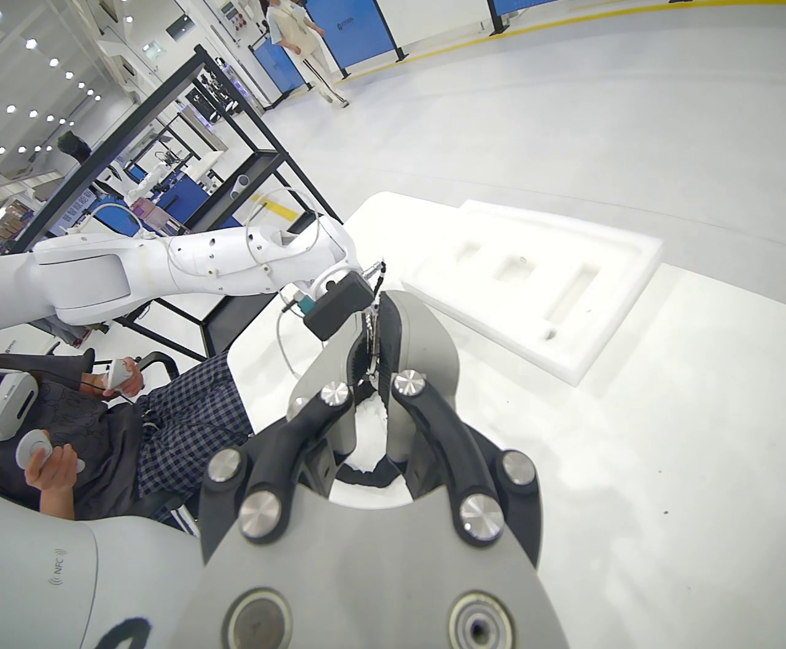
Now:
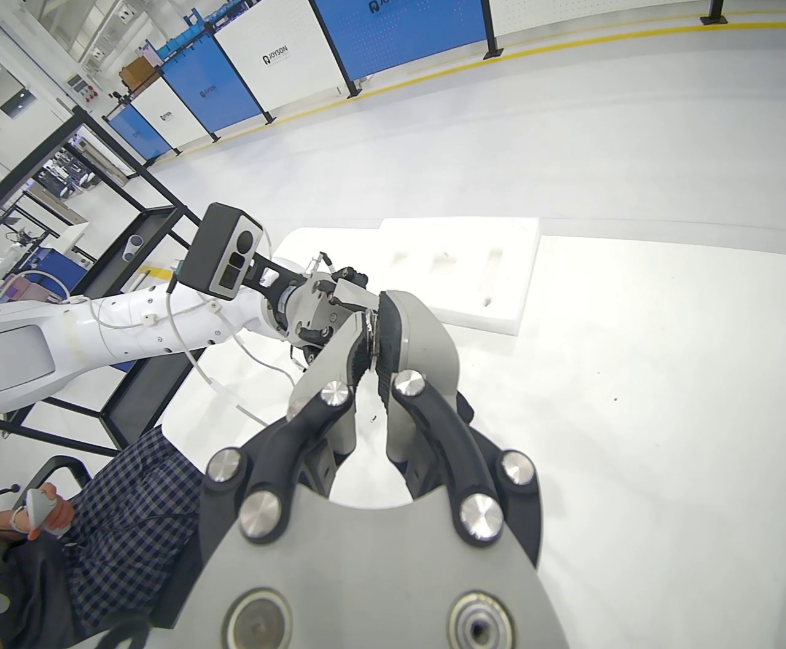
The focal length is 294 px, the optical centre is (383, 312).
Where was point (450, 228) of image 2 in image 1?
[539, 227]
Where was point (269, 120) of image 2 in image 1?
[400, 57]
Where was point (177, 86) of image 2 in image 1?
[316, 17]
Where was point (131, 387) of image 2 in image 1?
[227, 307]
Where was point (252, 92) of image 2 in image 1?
[388, 25]
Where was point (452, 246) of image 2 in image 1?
[534, 251]
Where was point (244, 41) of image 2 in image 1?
out of view
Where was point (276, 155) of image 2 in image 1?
[398, 98]
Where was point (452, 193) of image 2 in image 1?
[582, 167]
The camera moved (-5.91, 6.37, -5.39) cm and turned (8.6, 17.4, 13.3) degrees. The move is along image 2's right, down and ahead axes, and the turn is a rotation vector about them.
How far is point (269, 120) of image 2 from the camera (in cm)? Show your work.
Same point in image 1: (400, 57)
Lens distortion: too large to triangulate
Depth ≈ 354.1 cm
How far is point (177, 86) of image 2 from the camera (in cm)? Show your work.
Same point in image 1: (316, 17)
Lens distortion: too large to triangulate
Depth ≈ 355.9 cm
